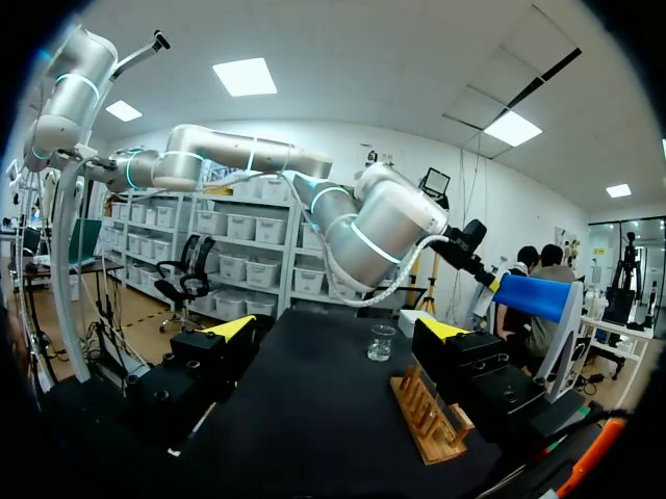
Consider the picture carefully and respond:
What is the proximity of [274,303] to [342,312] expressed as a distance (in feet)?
2.352

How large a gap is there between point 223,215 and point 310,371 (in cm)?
205.3

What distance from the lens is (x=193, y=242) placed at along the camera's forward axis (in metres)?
1.887

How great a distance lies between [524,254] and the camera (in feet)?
4.399

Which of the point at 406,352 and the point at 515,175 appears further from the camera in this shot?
the point at 515,175

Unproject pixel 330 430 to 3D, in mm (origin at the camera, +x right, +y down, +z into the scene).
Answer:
(-11, 288, 245)

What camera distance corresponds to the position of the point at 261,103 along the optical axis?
222.4 cm

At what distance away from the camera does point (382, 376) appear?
0.427 metres

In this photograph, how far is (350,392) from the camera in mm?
360

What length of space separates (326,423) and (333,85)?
98.08 inches

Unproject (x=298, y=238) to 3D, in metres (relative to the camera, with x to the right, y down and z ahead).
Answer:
(-0.387, -0.046, 2.135)

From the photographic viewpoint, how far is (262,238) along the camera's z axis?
6.699ft

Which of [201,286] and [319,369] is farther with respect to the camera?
[201,286]

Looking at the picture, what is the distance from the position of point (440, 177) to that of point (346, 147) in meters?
1.281

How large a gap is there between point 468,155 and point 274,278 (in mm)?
3037

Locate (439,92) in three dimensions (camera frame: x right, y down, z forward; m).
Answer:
(0.998, -1.480, 1.603)

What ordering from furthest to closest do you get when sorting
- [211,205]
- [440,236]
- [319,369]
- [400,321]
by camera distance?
[211,205] > [400,321] > [319,369] > [440,236]

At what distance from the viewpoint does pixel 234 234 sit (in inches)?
80.13

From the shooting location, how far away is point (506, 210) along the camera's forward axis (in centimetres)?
259.0

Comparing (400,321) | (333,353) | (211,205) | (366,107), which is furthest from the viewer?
(211,205)

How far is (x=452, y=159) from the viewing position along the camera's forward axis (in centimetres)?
259.0

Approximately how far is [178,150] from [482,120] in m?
2.731

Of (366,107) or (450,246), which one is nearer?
(450,246)
